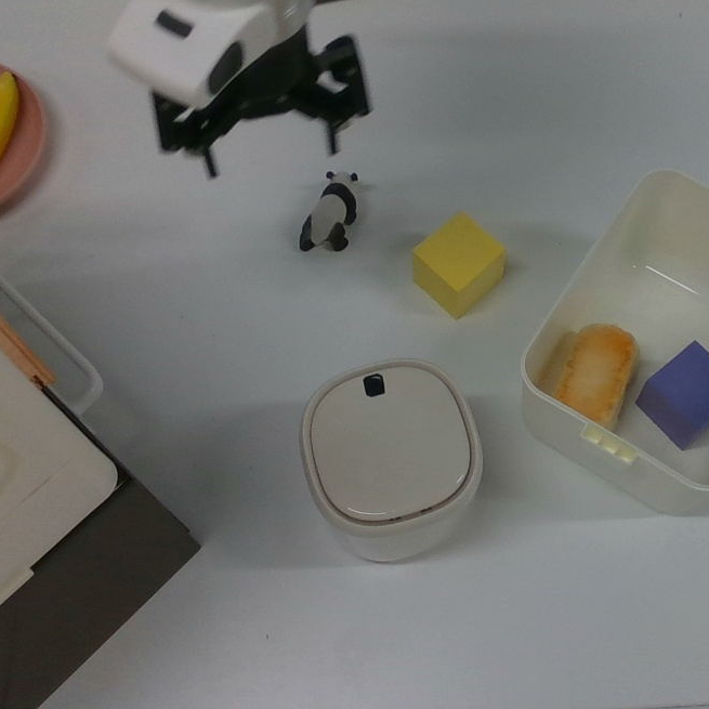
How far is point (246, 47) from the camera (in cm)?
54.5
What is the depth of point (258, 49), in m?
0.555
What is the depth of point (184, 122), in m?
0.682
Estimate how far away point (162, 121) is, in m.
0.648
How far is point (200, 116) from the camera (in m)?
0.673
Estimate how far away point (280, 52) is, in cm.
58.6
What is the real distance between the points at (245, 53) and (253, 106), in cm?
11.6
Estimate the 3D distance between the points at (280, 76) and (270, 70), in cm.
1.0
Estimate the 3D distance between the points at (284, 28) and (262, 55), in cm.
2.7
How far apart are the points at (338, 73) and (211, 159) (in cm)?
11.8
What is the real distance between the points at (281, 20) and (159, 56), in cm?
7.3
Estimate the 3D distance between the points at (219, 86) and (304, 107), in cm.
12.8
